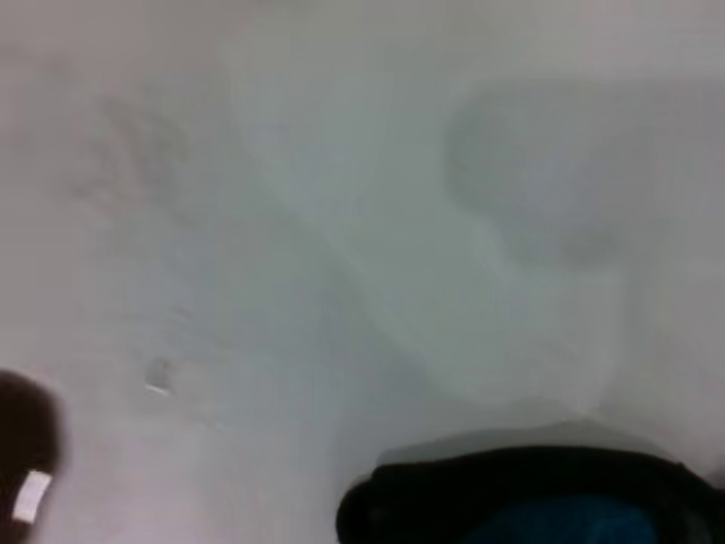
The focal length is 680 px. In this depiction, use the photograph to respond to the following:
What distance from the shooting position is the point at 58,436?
192 millimetres

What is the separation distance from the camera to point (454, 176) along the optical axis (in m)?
0.208

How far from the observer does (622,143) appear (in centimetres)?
21.5

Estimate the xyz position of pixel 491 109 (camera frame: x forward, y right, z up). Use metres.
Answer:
(0.210, 0.037, 0.050)

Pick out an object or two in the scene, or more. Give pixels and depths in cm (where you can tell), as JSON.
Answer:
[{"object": "rag", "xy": [543, 500]}, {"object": "white table", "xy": [341, 227], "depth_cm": 20.3}, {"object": "stain", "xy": [25, 455]}]

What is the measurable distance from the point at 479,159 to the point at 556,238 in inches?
1.34

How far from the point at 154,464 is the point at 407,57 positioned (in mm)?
139

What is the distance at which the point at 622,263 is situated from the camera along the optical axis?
213mm

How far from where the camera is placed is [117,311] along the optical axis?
195 millimetres

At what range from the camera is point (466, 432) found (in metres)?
0.205

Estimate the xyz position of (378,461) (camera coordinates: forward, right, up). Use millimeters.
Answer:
(202, 3, -55)

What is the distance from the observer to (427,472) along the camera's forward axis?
0.666ft

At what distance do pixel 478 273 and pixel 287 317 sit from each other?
0.194ft

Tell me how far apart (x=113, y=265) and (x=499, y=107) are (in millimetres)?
123

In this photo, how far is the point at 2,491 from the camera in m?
0.189
